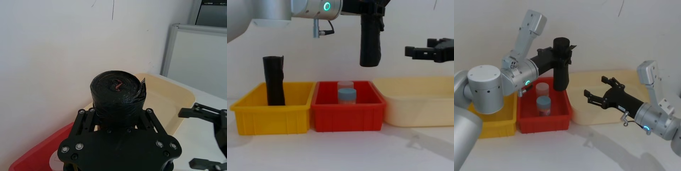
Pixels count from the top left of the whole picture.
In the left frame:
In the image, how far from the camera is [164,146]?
0.101 m

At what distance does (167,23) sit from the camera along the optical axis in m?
0.716

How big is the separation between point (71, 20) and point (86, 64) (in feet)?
0.422

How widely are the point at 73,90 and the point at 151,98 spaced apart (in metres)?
0.327

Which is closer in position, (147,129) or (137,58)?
(147,129)

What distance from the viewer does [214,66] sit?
70.7 centimetres

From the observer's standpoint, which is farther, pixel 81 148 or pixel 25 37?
pixel 25 37

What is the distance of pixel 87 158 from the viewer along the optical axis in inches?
3.62

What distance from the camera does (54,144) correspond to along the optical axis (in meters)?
0.379

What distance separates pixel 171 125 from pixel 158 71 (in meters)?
0.458

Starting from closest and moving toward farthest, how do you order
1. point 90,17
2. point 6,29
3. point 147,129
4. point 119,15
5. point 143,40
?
1. point 147,129
2. point 6,29
3. point 90,17
4. point 119,15
5. point 143,40

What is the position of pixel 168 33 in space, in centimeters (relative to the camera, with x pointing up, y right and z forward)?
(29.3, 30.0, 77.0)

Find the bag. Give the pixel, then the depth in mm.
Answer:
(117,87), 126 mm

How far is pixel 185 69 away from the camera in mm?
804

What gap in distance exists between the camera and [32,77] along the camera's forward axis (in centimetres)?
32.0

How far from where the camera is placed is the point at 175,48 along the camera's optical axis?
2.587ft

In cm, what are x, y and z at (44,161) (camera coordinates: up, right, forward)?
(-19.9, -18.6, 37.3)

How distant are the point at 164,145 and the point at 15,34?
12.29 inches
